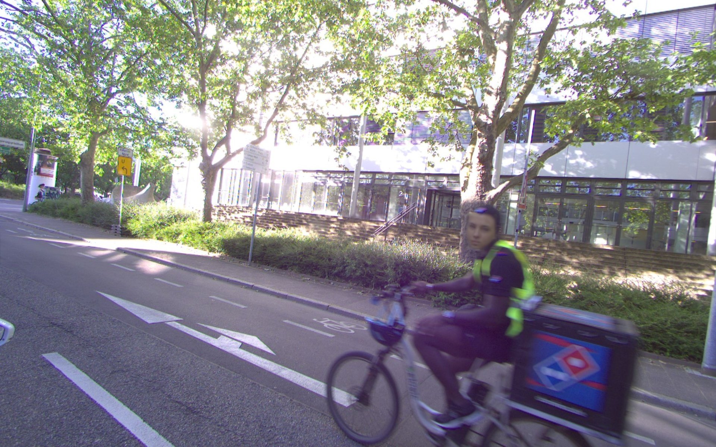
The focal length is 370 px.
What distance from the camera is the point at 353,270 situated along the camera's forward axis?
9401 millimetres

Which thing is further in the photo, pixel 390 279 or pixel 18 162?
pixel 18 162

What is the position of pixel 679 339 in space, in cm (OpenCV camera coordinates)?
(543, 173, 625)

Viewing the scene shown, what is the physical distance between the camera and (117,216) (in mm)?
16004

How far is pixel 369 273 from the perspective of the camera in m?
9.38

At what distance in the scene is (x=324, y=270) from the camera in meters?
10.1

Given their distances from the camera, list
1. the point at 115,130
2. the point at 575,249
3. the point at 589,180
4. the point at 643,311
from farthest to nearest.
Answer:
the point at 115,130, the point at 589,180, the point at 575,249, the point at 643,311

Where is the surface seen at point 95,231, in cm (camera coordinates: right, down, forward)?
(-1157, -8, 1613)

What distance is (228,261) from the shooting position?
11836 millimetres

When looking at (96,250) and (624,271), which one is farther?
(624,271)

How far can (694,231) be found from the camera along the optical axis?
16.6m

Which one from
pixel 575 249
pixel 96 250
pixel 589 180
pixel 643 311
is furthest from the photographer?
pixel 589 180

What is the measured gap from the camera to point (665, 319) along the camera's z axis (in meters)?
6.63

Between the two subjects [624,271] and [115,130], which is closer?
[624,271]

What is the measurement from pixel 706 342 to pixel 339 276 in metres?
7.46

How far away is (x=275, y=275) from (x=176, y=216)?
7.87 m

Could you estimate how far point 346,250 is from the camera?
10795mm

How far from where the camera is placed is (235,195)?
29294 millimetres

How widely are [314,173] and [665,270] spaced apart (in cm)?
2092

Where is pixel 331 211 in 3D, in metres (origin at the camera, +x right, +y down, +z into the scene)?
(-2.33, -1.82, 30.80)

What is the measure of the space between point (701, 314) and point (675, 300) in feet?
3.01

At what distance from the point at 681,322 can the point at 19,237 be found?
17.5 metres

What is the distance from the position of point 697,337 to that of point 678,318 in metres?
0.37
